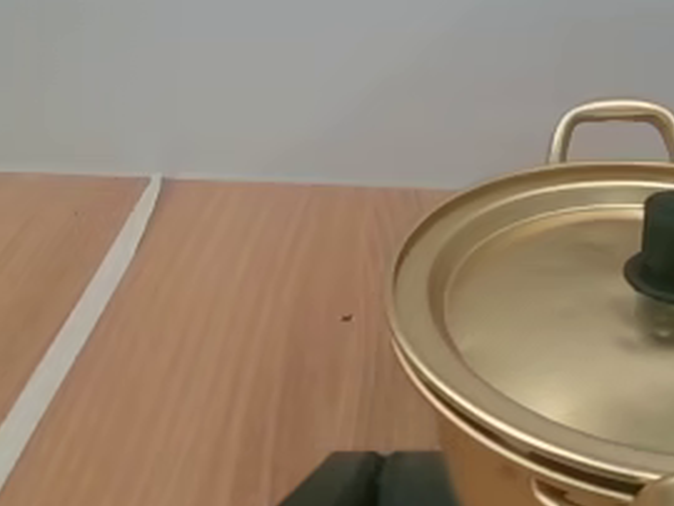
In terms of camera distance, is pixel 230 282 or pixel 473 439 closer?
pixel 473 439

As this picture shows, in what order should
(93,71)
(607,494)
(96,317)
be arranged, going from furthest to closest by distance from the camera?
(93,71) → (96,317) → (607,494)

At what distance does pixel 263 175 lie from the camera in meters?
0.510

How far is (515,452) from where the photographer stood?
230mm

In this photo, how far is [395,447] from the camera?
13.11 inches

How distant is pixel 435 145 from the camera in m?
0.487

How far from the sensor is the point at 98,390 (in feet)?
1.209

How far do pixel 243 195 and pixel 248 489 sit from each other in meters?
0.206

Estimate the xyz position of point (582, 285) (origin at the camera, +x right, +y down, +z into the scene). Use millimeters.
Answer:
(73, 10, 280)

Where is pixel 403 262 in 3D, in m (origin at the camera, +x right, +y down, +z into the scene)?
(0.021, 0.003, 0.301)

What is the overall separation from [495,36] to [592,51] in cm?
4.7

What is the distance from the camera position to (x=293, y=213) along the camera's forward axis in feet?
1.578

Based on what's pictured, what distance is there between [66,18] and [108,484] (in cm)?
24.6

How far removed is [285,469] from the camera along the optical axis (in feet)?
1.074

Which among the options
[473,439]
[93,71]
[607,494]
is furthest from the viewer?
[93,71]

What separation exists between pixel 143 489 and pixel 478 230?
0.136m

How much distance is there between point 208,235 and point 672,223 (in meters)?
0.253

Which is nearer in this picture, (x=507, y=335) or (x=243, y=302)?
(x=507, y=335)

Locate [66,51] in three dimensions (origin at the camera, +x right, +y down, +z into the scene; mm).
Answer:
(-127, -97, 489)

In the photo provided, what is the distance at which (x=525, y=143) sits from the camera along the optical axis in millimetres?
480

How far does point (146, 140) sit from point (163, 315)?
131 mm

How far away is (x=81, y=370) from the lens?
379mm

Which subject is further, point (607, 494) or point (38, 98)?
point (38, 98)
